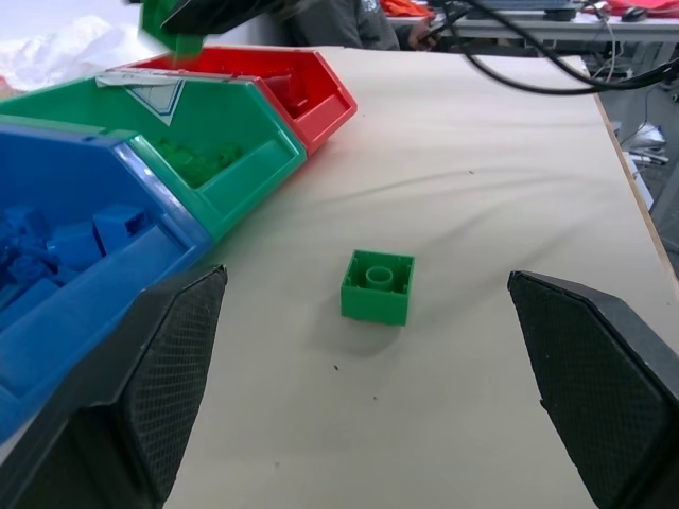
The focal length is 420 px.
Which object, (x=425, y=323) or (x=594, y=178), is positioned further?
(x=594, y=178)

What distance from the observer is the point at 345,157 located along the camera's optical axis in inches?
14.08

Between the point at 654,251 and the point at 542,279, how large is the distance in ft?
0.66

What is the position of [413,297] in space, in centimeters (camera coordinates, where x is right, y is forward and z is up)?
(3.7, 21.1, -2.1)

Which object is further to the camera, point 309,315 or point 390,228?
point 390,228

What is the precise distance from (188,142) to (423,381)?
25.0cm

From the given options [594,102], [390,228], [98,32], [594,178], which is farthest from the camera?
[98,32]

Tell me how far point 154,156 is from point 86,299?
3.06 inches

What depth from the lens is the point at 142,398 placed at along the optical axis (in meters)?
0.06

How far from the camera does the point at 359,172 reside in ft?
1.09

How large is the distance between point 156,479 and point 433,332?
146mm

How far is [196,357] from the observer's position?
8.1 cm

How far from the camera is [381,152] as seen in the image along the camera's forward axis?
0.36m

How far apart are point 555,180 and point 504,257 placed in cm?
11.8

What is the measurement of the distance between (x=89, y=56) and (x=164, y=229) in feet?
1.61

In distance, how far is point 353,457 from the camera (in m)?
0.14

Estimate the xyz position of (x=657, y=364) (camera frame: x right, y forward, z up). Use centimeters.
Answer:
(4.7, 6.1, -1.6)

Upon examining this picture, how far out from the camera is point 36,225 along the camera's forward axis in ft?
0.76

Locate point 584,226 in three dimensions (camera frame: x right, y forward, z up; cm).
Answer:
(15.4, 26.1, 1.9)

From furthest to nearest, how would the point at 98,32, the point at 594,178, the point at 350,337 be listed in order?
1. the point at 98,32
2. the point at 594,178
3. the point at 350,337

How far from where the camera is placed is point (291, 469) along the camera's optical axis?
140 mm

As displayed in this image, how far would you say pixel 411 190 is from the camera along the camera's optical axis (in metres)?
0.30
